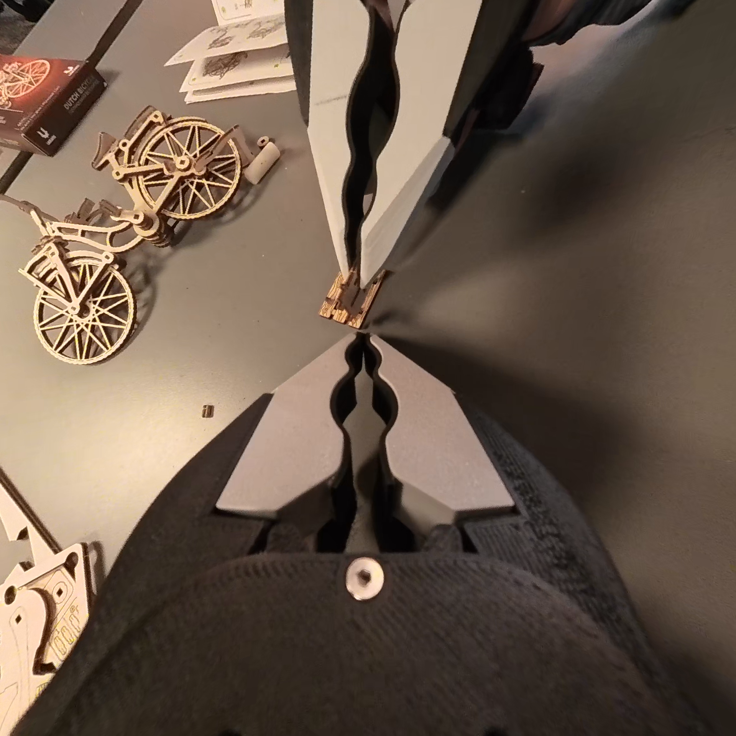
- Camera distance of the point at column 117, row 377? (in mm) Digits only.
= 188
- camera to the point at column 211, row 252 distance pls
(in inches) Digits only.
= 7.9
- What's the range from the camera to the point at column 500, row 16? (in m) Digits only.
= 0.091
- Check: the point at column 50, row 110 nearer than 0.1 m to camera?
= no
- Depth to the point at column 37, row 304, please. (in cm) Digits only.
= 19.6
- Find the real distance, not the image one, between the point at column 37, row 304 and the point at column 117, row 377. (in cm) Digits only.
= 7.4
